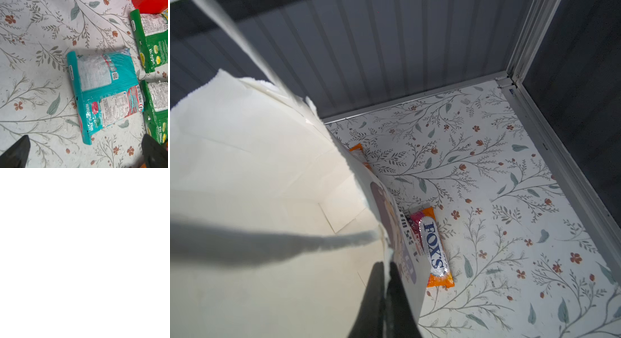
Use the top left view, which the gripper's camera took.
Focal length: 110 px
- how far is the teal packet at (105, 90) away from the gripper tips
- Approx. 11.2 cm.
